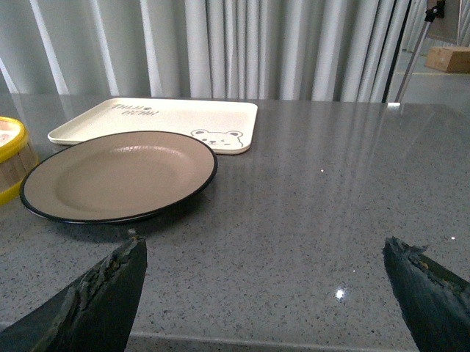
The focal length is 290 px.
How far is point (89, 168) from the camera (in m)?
0.393
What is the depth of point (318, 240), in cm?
31.5
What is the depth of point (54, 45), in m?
0.755
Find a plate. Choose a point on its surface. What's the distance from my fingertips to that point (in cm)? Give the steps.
Where the fingertips would meet: at (258, 245), depth ≈ 10.0 cm
Plate: at (121, 177), depth ≈ 38.7 cm
Forward = object depth - fingertip depth = 38.7 - 10.0 = 28.7 cm
Right of the fingertips ≈ -15.9 cm
Down from the fingertips ≈ -2.5 cm
Straight-line distance = √(forward² + right² + down²) = √(28.7² + (-15.9)² + (-2.5)²) = 32.9 cm
